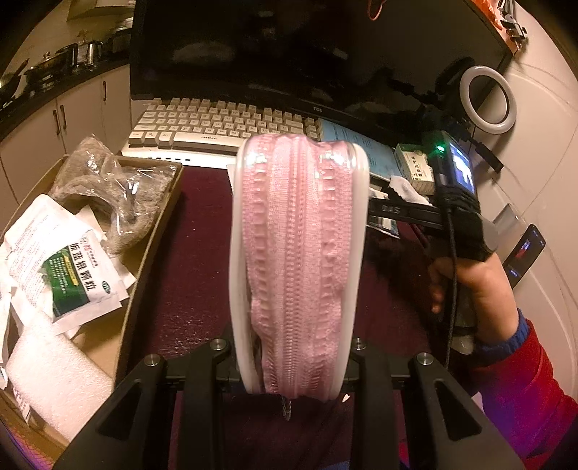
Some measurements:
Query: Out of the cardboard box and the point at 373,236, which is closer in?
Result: The cardboard box is the nearer one.
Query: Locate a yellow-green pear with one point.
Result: I can't answer that: there isn't a yellow-green pear in the photo.
